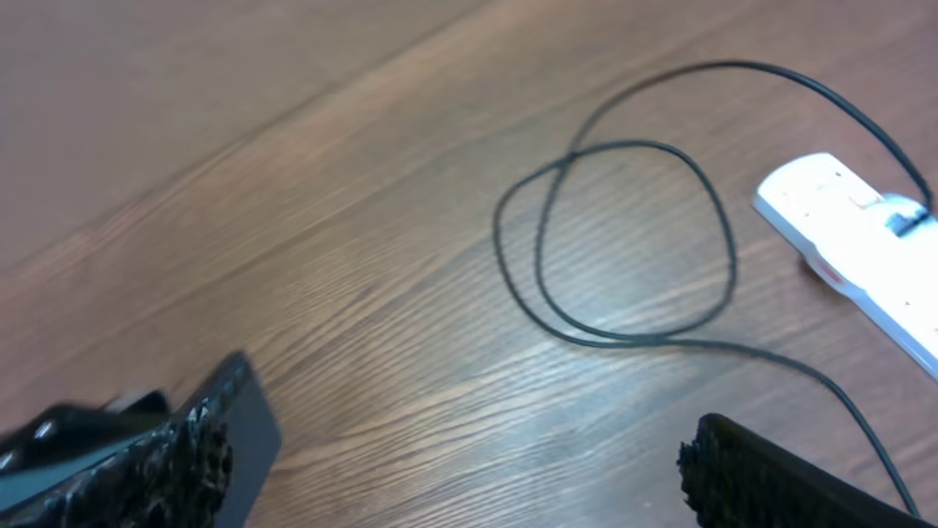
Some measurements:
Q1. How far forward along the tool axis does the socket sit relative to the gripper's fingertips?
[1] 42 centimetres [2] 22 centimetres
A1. [2]

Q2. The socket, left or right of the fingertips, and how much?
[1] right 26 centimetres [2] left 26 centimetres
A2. [1]

